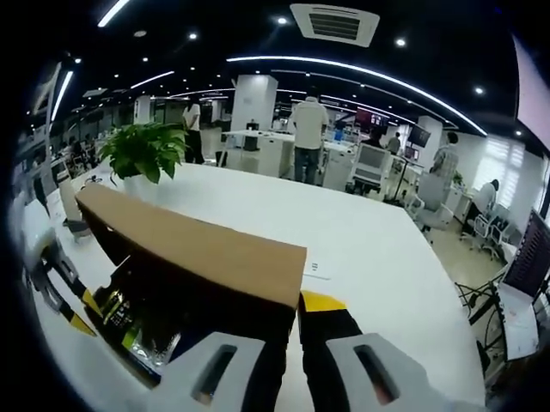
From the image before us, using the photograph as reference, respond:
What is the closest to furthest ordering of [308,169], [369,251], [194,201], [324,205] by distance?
[369,251] < [194,201] < [324,205] < [308,169]

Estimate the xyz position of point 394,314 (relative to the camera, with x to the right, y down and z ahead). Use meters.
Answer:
(0.237, 0.236, 0.305)

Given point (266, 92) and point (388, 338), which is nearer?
point (388, 338)

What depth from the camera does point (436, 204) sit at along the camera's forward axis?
1.99 m

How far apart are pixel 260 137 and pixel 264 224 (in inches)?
108.40

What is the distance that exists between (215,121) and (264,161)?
11.935ft

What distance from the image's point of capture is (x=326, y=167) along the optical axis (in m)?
2.97

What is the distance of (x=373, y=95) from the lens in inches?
178.24

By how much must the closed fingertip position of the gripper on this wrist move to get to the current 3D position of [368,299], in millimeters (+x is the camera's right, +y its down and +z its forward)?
(168, 148, 220)

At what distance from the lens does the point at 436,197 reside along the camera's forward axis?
198.4 cm

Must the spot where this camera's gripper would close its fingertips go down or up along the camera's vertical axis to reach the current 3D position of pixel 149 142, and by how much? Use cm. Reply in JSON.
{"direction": "up", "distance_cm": 27.6}

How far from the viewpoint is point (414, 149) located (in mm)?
2703

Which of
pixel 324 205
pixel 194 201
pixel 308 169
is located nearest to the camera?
pixel 194 201

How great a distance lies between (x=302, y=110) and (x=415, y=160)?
2.32 metres

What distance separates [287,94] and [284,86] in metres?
0.34

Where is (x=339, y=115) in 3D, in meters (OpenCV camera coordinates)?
(1.600, -3.032, 5.113)

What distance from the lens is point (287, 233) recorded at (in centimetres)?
53.5

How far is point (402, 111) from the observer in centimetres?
474.9

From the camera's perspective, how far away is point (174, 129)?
1.756 feet

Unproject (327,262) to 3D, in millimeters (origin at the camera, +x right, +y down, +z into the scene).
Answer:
(100, 136, 448)

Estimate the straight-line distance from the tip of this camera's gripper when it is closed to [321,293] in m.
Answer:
0.27

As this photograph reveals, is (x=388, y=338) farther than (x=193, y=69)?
No

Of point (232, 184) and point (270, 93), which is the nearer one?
point (232, 184)

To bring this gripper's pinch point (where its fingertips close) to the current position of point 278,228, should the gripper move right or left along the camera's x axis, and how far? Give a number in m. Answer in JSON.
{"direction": "left", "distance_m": 0.043}

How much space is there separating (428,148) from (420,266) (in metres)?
5.44

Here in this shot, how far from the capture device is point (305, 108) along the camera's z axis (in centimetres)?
220.1

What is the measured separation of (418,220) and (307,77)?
194.93 inches
